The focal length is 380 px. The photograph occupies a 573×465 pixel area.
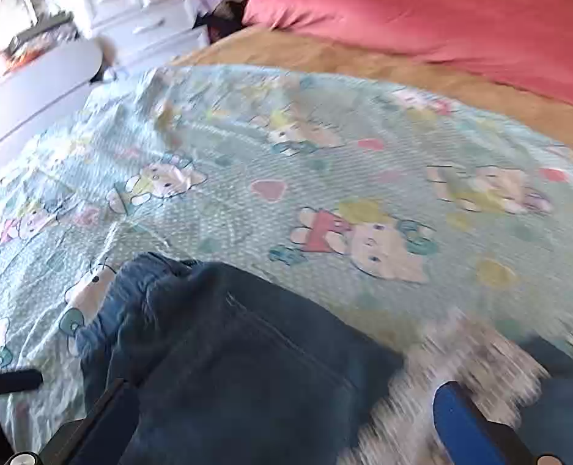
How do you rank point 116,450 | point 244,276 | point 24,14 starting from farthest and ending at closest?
point 24,14
point 244,276
point 116,450

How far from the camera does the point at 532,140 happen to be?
1.243 ft

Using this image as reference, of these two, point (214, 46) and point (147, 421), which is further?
point (214, 46)

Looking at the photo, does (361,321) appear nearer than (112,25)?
Yes

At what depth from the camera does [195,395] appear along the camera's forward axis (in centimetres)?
18.2

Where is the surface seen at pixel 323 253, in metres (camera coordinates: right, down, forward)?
(0.030, 0.017, 0.297)

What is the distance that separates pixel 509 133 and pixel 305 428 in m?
0.417

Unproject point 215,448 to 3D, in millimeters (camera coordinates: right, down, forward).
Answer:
(-36, 108, 163)

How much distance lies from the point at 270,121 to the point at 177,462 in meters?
0.404

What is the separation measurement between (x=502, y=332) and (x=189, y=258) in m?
0.254

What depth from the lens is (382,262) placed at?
28.3 cm

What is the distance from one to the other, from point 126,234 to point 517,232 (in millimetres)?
360

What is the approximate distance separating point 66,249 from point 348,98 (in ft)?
1.316

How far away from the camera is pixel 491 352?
0.178m

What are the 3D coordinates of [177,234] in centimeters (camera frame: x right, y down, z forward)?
(-10.2, 0.0, 34.1)

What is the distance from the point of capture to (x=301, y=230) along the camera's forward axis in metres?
0.320

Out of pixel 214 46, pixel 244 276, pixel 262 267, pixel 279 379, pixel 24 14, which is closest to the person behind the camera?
pixel 279 379

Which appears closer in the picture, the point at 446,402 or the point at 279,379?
the point at 446,402

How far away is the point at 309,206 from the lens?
340 mm

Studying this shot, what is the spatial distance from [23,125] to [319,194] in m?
1.228

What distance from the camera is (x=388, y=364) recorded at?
0.205 m

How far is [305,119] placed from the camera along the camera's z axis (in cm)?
45.8

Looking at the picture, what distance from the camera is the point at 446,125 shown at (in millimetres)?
426
